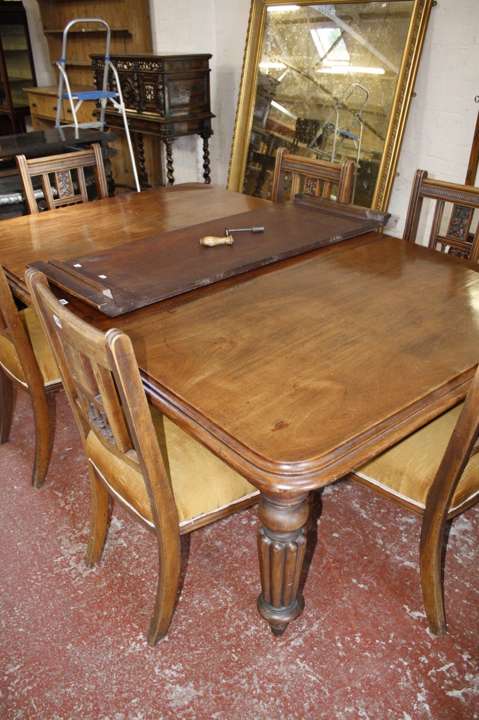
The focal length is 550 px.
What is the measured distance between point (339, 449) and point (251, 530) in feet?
2.79

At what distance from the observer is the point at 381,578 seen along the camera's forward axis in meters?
1.53

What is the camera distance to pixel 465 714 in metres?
1.21

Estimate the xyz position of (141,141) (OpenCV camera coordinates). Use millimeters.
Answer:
(-766, -1716, 4304)

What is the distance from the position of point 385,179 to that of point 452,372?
2075 millimetres

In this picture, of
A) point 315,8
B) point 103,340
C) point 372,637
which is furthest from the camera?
point 315,8

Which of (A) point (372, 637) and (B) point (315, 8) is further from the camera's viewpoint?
(B) point (315, 8)

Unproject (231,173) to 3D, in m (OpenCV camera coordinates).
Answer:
(-0.05, -1.26, 3.71)

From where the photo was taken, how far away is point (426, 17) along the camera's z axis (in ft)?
8.66

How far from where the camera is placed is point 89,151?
7.45 ft

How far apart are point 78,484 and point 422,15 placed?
2642mm

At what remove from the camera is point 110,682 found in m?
1.28

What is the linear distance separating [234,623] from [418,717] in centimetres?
47

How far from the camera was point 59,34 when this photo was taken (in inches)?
220

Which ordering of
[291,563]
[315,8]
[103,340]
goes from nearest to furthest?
[103,340]
[291,563]
[315,8]

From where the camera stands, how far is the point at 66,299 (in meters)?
1.45

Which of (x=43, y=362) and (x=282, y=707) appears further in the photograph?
(x=43, y=362)

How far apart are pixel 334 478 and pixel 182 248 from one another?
3.24 ft

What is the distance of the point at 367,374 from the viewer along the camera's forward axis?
3.68 feet

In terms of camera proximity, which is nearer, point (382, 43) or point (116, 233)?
point (116, 233)

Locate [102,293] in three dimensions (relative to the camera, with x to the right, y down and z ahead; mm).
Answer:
(-342, -167, 1370)

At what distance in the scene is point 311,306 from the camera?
140cm

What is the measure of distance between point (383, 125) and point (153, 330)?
2.20m
